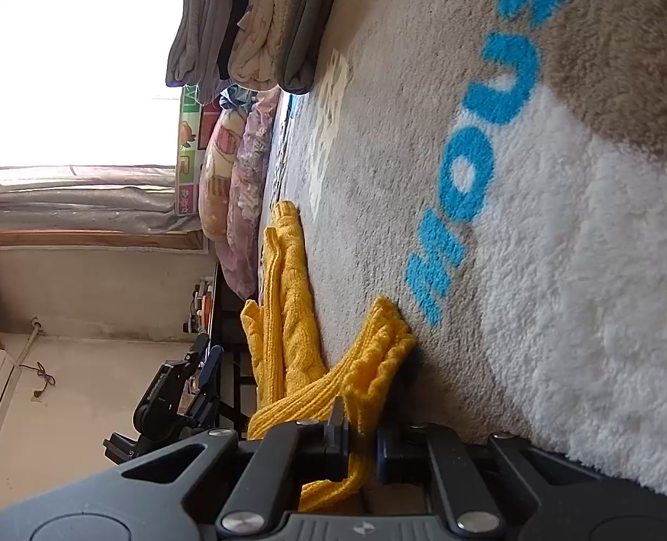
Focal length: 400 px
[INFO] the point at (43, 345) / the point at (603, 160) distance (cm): 299
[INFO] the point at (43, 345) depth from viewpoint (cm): 219
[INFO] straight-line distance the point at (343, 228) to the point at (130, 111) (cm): 179
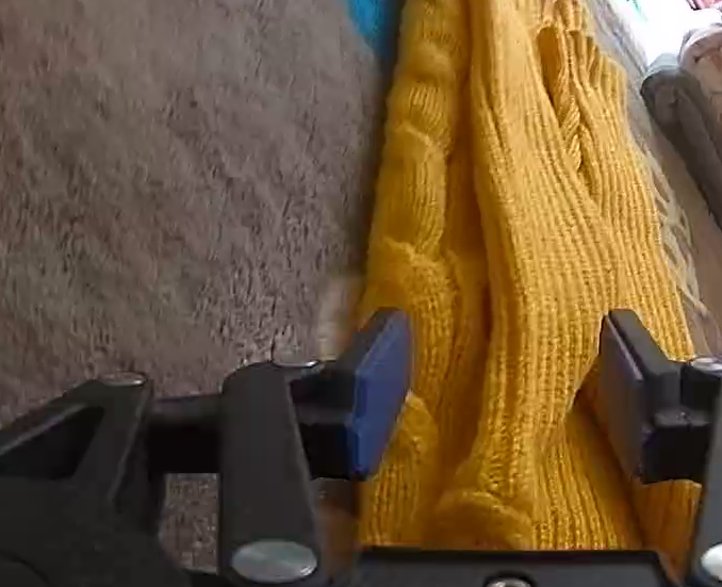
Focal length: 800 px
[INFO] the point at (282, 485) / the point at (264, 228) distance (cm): 14
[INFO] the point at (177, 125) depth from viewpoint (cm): 20
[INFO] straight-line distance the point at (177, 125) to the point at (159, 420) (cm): 12
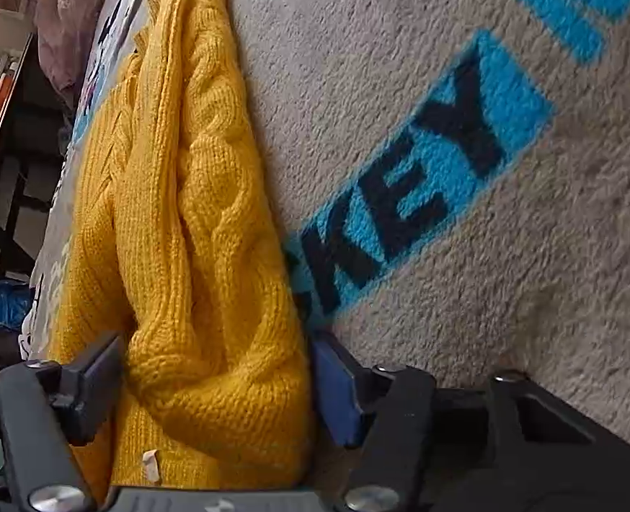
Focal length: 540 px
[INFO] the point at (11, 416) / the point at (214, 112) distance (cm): 16
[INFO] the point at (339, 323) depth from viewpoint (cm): 15
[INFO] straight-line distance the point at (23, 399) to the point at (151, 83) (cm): 19
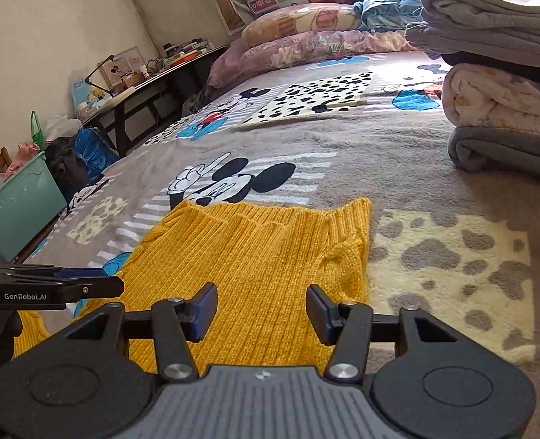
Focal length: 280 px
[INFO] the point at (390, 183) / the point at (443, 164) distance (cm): 7
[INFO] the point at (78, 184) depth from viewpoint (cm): 107
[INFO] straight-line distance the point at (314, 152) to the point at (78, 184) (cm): 117
